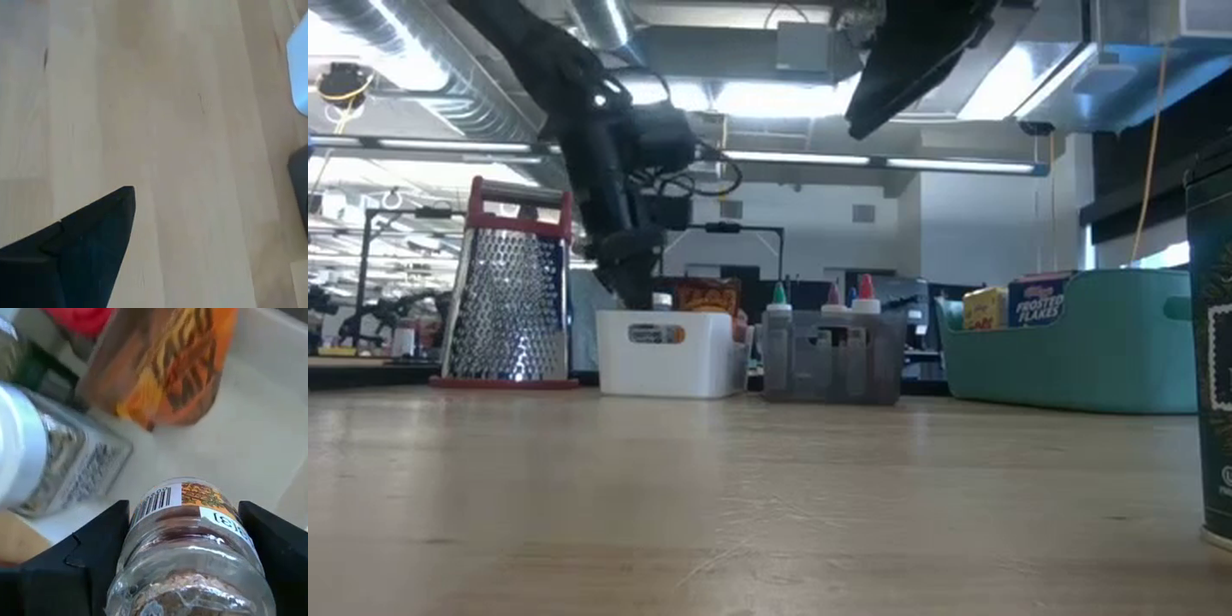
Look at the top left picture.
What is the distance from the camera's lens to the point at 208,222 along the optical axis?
289mm

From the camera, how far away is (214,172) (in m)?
0.30

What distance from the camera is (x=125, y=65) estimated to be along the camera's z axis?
319 millimetres

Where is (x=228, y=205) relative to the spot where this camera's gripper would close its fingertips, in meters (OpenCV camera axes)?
(0.055, 0.039, 0.190)

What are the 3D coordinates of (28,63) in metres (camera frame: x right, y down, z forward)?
(-0.126, -0.092, 0.305)

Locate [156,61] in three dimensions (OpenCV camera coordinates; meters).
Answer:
(0.003, -0.108, 0.325)

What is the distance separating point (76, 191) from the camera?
28.1cm

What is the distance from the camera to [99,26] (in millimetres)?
326

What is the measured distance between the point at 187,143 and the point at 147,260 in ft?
0.42

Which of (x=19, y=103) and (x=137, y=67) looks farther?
(x=137, y=67)

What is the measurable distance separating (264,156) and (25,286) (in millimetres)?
306

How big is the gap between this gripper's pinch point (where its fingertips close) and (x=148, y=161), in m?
0.19

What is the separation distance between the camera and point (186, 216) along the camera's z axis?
11.36 inches

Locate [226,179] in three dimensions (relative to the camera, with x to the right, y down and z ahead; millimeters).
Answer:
(82, 28, 303)

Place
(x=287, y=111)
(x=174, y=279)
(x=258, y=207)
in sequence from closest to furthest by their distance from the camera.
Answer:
(x=174, y=279) → (x=258, y=207) → (x=287, y=111)

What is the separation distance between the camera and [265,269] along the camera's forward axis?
28.5 centimetres

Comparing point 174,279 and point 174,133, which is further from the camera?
point 174,133

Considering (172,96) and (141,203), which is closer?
(141,203)

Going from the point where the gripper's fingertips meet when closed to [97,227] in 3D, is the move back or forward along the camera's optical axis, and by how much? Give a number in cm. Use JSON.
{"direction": "back", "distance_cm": 2.8}

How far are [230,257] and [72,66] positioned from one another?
263mm

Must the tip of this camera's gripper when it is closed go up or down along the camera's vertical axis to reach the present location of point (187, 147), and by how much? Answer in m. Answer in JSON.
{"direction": "up", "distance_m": 0.025}

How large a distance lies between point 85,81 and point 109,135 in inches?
2.52

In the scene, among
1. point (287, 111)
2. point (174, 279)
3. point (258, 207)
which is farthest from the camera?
point (287, 111)

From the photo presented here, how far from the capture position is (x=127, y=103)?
12.17 inches

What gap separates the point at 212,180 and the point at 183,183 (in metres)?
0.03

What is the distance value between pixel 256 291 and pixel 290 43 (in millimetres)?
307

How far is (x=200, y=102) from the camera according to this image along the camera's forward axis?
32.1 centimetres
